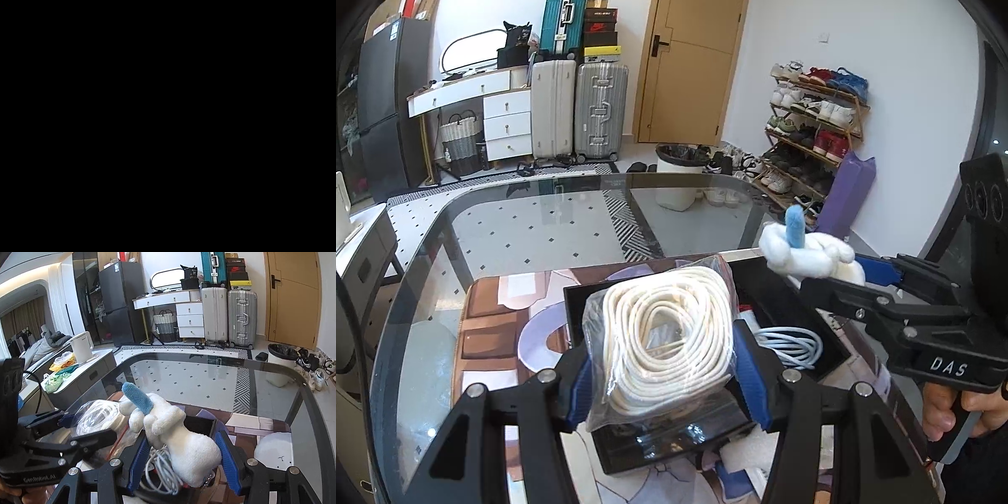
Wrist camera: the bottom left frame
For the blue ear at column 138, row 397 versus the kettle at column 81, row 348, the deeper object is the kettle.
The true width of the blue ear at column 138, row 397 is 1.2 cm.
